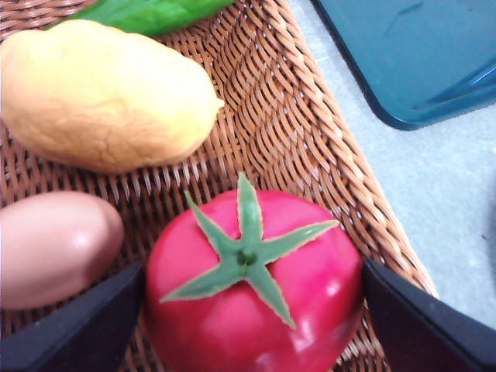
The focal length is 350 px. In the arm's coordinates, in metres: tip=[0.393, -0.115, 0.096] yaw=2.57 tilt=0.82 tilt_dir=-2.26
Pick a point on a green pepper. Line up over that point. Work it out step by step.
Green pepper: at (148, 12)
Going straight down, the gripper lands at: (256, 270)
Offset right in the image ≈ -0.052 m
Offset up in the image ≈ 0.129 m
Image right, in the arm's axes = (cos(yaw), sin(yaw)) = (cos(2.57), sin(2.57)) = (-0.841, 0.541)
Image up, in the arm's axes = (-sin(yaw), cos(yaw)) = (-0.541, -0.841)
Move = offset right × image right + offset up × image up = -0.052 × (-0.841, 0.541) + 0.129 × (-0.541, -0.841) = (-0.026, -0.137) m
Goal = tip + move = (0.393, -0.115) + (-0.026, -0.137) = (0.367, -0.252) m
Length of the move = √((-0.026)² + (-0.137)²) = 0.139 m
Lined up before moving (within 0.02 m)? 0.139 ≥ 0.02, so no
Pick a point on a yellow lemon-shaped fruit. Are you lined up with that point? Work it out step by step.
Yellow lemon-shaped fruit: at (105, 92)
Going straight down, the gripper lands at: (256, 270)
Offset right in the image ≈ -0.060 m
Offset up in the image ≈ 0.067 m
Image right, in the arm's axes = (cos(yaw), sin(yaw)) = (cos(2.57), sin(2.57)) = (-0.841, 0.541)
Image up, in the arm's axes = (-sin(yaw), cos(yaw)) = (-0.541, -0.841)
Move = offset right × image right + offset up × image up = -0.060 × (-0.841, 0.541) + 0.067 × (-0.541, -0.841) = (0.014, -0.089) m
Goal = tip + move = (0.393, -0.115) + (0.014, -0.089) = (0.407, -0.204) m
Length of the move = √(0.014² + (-0.089)²) = 0.090 m
Lined up (within 0.02 m)? 0.090 ≥ 0.02, so no
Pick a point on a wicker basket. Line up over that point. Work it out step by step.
Wicker basket: at (326, 163)
Going straight down, the gripper lands at: (256, 270)
Offset right in the image ≈ 0.034 m
Offset up in the image ≈ 0.052 m
Image right, in the arm's axes = (cos(yaw), sin(yaw)) = (cos(2.57), sin(2.57)) = (-0.841, 0.541)
Image up, in the arm's axes = (-sin(yaw), cos(yaw)) = (-0.541, -0.841)
Move = offset right × image right + offset up × image up = 0.034 × (-0.841, 0.541) + 0.052 × (-0.541, -0.841) = (-0.057, -0.025) m
Goal = tip + move = (0.393, -0.115) + (-0.057, -0.025) = (0.336, -0.140) m
Length of the move = √((-0.057)² + (-0.025)²) = 0.062 m
Lined up before moving (within 0.02 m)? 0.062 ≥ 0.02, so no
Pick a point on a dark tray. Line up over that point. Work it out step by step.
Dark tray: at (418, 54)
Going straight down, the gripper lands at: (256, 270)
Offset right in the image ≈ 0.131 m
Offset up in the image ≈ 0.177 m
Image right, in the arm's axes = (cos(yaw), sin(yaw)) = (cos(2.57), sin(2.57)) = (-0.841, 0.541)
Image up, in the arm's axes = (-sin(yaw), cos(yaw)) = (-0.541, -0.841)
Move = offset right × image right + offset up × image up = 0.131 × (-0.841, 0.541) + 0.177 × (-0.541, -0.841) = (-0.206, -0.078) m
Goal = tip + move = (0.393, -0.115) + (-0.206, -0.078) = (0.187, -0.193) m
Length of the move = √((-0.206)² + (-0.078)²) = 0.220 m
Lined up before moving (within 0.02 m)? 0.220 ≥ 0.02, so no
